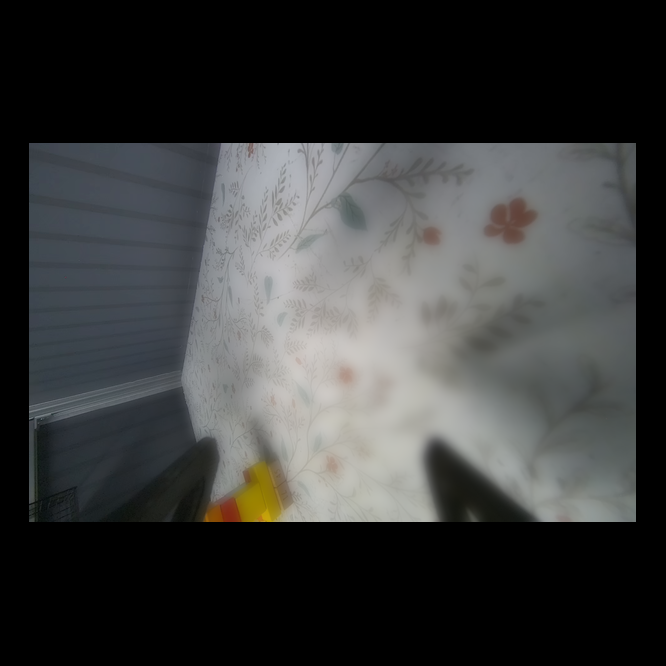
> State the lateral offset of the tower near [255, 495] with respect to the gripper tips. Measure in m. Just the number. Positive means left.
0.077
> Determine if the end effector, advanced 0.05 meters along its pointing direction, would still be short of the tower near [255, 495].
Yes
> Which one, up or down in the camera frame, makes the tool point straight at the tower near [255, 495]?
down
